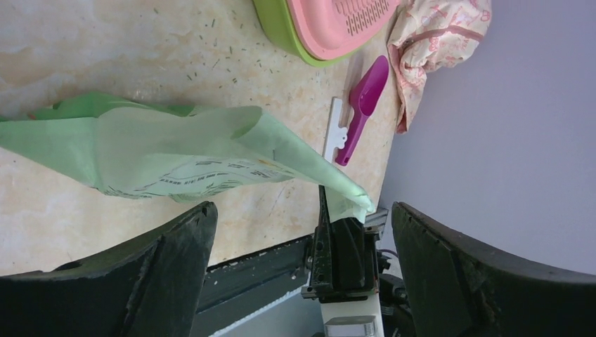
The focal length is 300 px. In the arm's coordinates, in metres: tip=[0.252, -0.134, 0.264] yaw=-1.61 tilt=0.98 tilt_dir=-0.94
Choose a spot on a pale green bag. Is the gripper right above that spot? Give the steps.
Pale green bag: pixel (193, 151)
Going straight down, the gripper lands at: (112, 133)
Error right in the image ≈ -0.014 m, after correcting for the viewing angle (in raw pixels, the point is right of the landing spot)
Error up in the image ≈ 0.018 m, after correcting for the viewing angle (in raw pixels, the point is below the landing spot)
Image right, in the arm's axes = (cos(yaw), sin(yaw)) = (cos(-1.61), sin(-1.61)) = (-0.039, -0.999)
Image up, in the arm's axes = (-sin(yaw), cos(yaw)) = (0.999, -0.039)
Move = error right × image right + error up × image up = -0.014 × (-0.039, -0.999) + 0.018 × (0.999, -0.039) = (0.019, 0.013) m
Goal = tip + move = (0.252, -0.134) + (0.019, 0.013) = (0.271, -0.121) m
Distance to move = √(0.019² + 0.013²) = 0.023 m
Lined up (within 0.02 m)? 0.023 ≥ 0.02, so no
